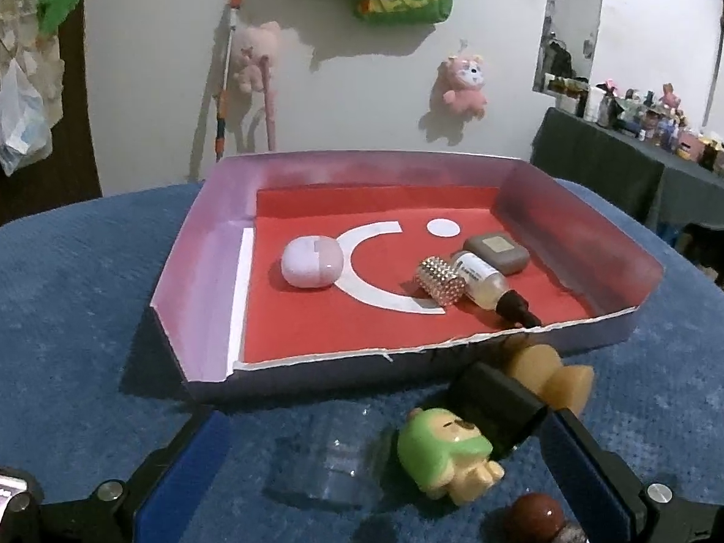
Question: Reading the image line by line, starting at the top like a page of text, which of the green toy or the studded silver cylinder seen at (439, 281) comes earlier?
Answer: the studded silver cylinder

Question: Were the photo printed and hung upside down on a wall, which of the green toy or the red-capped jar would be seen nearer the ceiling?
Answer: the red-capped jar

Question: If you read the photo like a line of English text, does the pink-walled box seen at (582, 228) come after or before the middle?
Answer: after

Question: Suppose a robot drags the red-capped jar a little to the left. Relative to the image, is that toward the centre or away from the centre?
Answer: toward the centre

Question: If the studded silver cylinder seen at (439, 281) and the black cup were slid sideways until both sat on one line of sight from the camera, which would be hidden behind the other, the studded silver cylinder seen at (439, 281) or the black cup?
Answer: the studded silver cylinder

Question: If the red-capped jar were nudged slightly to the left from the camera's view, would the red-capped jar and the studded silver cylinder seen at (439, 281) end up closer together or further apart?
Answer: closer together

